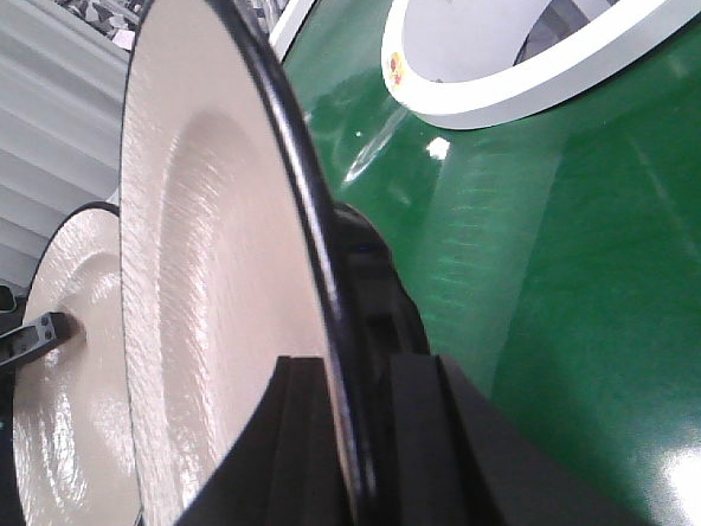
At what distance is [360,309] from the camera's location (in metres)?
0.10

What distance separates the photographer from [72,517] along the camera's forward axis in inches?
13.50

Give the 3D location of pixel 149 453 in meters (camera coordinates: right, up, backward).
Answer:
(-0.082, -0.077, -0.245)

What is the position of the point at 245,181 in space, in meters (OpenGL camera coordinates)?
(-0.031, 0.024, -0.174)

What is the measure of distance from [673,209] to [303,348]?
34.3cm

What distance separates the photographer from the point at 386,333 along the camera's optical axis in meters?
0.17

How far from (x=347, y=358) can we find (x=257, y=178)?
8.3cm

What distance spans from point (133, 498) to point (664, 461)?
28.6cm

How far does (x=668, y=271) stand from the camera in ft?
1.26

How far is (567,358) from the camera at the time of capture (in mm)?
407

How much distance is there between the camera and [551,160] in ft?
1.71

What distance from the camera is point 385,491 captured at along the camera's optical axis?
0.09 m

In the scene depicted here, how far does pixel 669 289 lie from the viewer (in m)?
0.38

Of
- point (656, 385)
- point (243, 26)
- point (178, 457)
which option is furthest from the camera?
point (656, 385)

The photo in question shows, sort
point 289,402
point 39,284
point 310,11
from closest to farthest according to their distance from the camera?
point 289,402 → point 39,284 → point 310,11

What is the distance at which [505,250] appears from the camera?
0.51 meters

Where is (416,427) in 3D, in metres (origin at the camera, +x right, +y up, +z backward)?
(0.011, -0.026, -0.096)

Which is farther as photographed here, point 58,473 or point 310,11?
point 310,11

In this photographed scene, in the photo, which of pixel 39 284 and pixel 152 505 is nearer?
pixel 152 505

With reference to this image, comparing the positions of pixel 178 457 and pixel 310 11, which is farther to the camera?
pixel 310 11

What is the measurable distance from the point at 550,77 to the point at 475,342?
24.8 cm

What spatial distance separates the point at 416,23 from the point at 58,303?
1.939ft

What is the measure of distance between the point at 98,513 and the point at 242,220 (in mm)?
233
